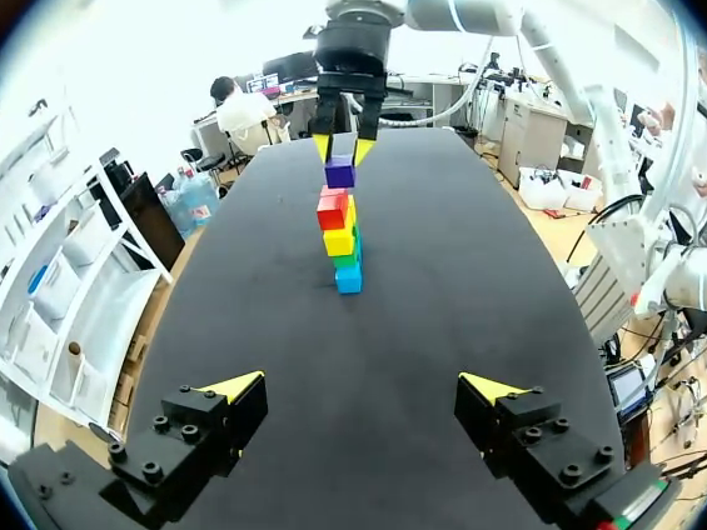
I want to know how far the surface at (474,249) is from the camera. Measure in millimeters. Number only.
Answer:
397
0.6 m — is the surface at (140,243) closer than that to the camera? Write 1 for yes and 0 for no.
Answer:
0
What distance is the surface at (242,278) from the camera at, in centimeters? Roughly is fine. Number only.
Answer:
41
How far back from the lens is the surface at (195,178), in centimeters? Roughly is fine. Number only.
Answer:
185
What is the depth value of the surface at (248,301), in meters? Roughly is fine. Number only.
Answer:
0.38
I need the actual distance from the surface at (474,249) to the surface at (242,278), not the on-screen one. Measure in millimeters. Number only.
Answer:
386
